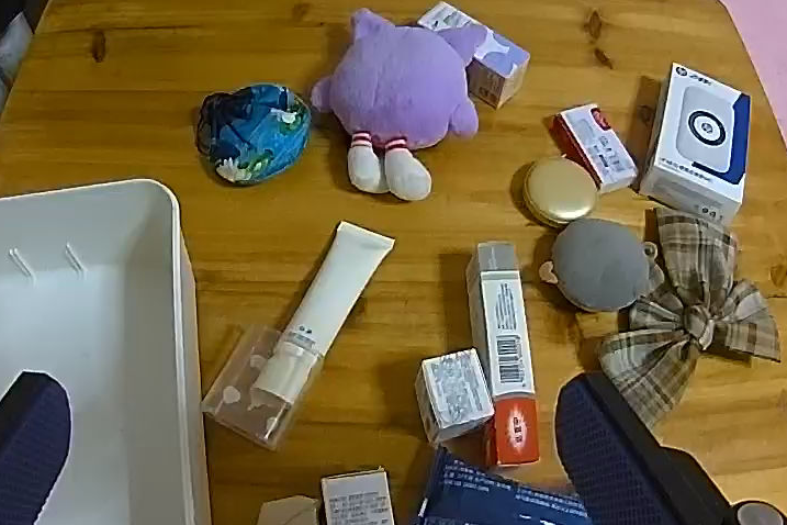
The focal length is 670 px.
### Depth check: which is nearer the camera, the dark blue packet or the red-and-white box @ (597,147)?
The dark blue packet

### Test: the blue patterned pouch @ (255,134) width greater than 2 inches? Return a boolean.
True

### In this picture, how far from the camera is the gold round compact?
17.1 inches

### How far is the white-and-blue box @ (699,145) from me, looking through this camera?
17.0 inches

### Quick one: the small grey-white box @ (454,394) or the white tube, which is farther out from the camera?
The white tube

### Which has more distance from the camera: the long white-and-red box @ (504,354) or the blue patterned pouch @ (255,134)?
The blue patterned pouch

